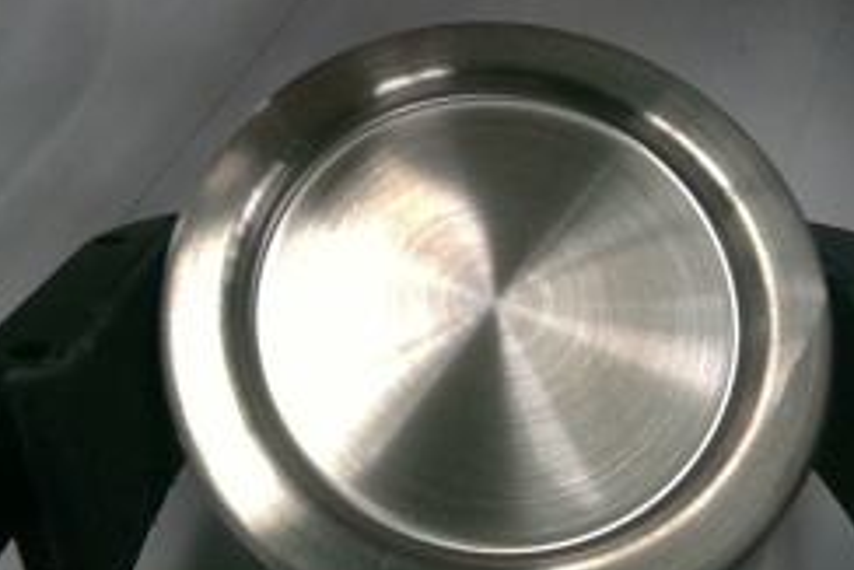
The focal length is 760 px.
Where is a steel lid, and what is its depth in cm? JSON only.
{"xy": [498, 291], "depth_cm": 8.0}
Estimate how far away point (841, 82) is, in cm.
14.0
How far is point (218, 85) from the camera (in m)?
0.136
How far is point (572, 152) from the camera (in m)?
0.085
